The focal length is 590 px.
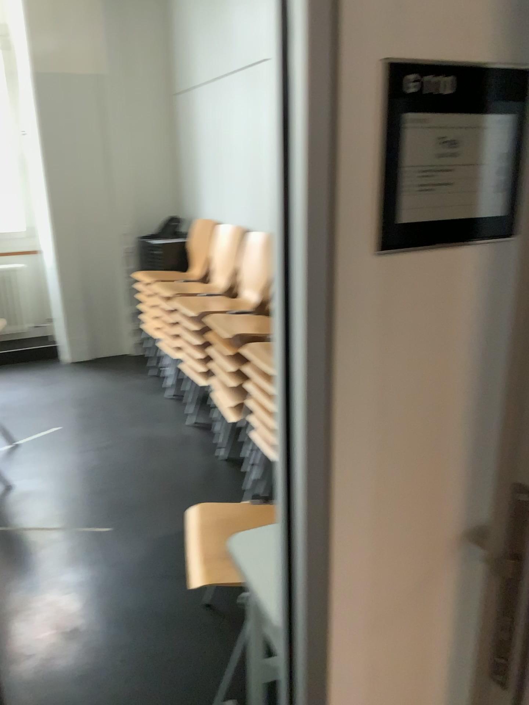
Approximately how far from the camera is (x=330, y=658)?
0.86m

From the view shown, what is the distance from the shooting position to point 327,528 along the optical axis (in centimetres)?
81

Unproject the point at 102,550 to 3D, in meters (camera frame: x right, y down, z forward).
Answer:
(-0.71, 0.90, 2.57)

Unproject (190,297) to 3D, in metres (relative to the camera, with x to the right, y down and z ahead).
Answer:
(-0.28, -0.18, 2.28)

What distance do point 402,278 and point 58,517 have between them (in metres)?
2.51

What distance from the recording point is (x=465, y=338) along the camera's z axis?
805 mm

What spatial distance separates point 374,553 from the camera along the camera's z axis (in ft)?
2.82

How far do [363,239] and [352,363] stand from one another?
16 centimetres

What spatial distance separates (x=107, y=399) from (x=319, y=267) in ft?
5.86

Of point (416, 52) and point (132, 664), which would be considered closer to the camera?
point (416, 52)

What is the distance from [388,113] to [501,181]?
0.62 ft

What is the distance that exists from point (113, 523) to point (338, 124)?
2485mm

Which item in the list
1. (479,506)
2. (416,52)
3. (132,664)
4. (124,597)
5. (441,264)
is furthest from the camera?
(124,597)

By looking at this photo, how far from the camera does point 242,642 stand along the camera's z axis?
204cm

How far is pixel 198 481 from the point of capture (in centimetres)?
267

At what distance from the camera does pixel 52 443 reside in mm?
2412

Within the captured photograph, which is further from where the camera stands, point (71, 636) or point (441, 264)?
point (71, 636)

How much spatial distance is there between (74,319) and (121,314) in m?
0.21

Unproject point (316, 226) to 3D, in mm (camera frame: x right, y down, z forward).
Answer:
(61, -136, 673)

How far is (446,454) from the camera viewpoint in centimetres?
84

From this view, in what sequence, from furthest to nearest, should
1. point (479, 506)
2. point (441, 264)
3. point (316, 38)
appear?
1. point (479, 506)
2. point (441, 264)
3. point (316, 38)

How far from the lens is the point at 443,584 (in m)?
0.92
